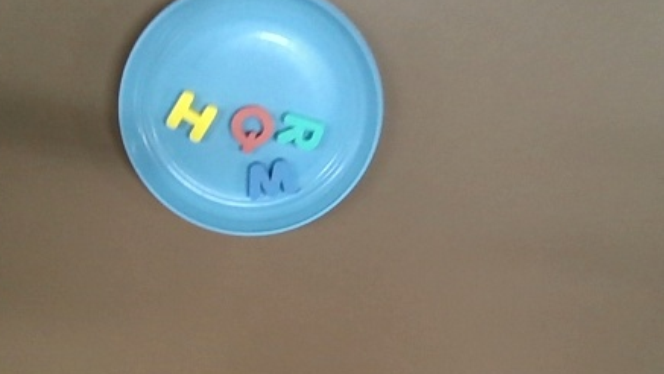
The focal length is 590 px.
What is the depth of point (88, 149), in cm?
45.6
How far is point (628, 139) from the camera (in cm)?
52.7
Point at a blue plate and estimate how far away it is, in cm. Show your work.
Pixel: (251, 96)
Edges: (120, 107), (382, 107)
Span in pixels = 382 - 120 = 262 px
Actual span ≈ 19.5 cm
Depth = focal length · actual span / span in pixels = 590 · 19.5 / 262 = 43.9 cm
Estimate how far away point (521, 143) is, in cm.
51.2
